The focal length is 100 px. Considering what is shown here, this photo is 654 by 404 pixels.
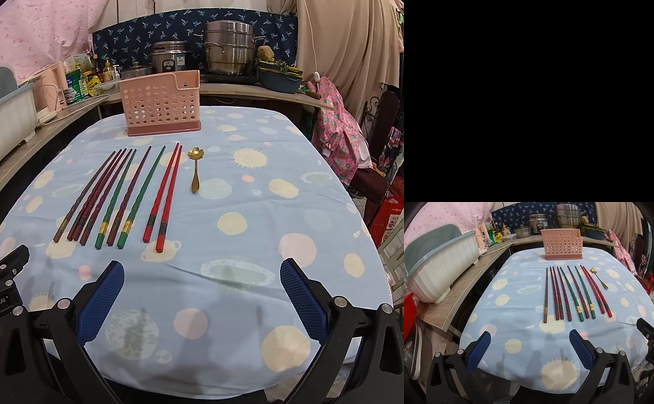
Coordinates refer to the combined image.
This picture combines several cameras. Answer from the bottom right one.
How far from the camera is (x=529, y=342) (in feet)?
0.582

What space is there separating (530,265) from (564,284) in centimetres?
19.8

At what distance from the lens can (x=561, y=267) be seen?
344 mm

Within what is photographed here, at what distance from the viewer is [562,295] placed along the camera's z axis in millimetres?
247

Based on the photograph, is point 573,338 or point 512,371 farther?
point 512,371

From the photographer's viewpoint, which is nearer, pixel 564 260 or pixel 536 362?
pixel 536 362

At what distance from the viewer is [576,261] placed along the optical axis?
0.361 metres

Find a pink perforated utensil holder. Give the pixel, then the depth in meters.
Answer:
[561, 247], 0.354 meters

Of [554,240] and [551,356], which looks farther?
[554,240]

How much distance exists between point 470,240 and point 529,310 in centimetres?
43.3

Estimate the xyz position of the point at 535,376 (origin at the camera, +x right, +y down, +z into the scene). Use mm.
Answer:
(10, 128, 129)

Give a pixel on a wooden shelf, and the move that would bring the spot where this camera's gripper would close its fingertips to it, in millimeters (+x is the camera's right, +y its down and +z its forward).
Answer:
[466,282], offset (-223, -106, 154)

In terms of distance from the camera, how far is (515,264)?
443mm

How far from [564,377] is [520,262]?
0.480m

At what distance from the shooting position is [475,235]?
51.8 centimetres

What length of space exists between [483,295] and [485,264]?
0.495 feet

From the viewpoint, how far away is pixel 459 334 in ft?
0.854

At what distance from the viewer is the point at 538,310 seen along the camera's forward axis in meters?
0.228

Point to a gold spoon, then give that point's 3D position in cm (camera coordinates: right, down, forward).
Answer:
(599, 278), at (24.6, -8.7, 26.4)

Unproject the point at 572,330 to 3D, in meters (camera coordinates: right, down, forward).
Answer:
(0.053, 0.035, 0.106)
